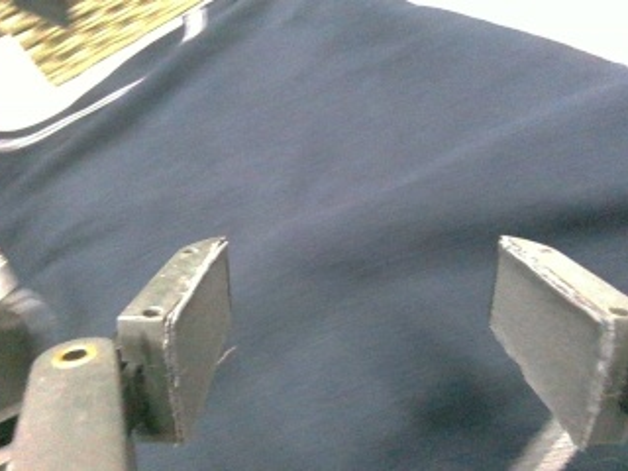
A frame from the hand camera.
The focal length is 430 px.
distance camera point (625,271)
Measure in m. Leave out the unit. 0.161
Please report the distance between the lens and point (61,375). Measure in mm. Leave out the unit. 64
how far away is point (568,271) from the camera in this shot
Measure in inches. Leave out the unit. 3.3
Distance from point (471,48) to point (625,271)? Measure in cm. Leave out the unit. 17.3
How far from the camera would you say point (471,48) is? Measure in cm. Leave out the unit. 26.9
